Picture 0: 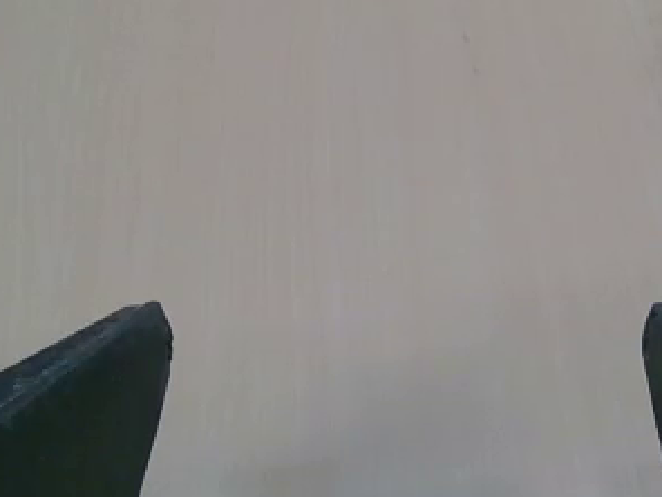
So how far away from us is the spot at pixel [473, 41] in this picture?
27cm
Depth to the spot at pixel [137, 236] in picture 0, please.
25cm
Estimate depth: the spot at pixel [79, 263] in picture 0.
25cm
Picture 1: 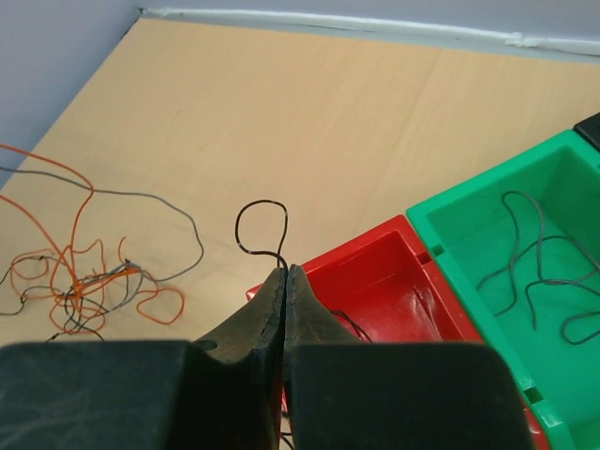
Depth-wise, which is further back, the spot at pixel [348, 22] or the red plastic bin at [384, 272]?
The spot at pixel [348, 22]
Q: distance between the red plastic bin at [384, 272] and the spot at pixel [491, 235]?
9cm
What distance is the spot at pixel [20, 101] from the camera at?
55cm
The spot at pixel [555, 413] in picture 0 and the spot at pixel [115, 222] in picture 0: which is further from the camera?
The spot at pixel [115, 222] in picture 0
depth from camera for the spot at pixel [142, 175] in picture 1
44cm
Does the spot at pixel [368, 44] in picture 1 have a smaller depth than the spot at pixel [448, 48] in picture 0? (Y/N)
N
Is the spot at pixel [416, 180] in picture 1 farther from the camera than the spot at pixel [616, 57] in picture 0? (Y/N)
Y
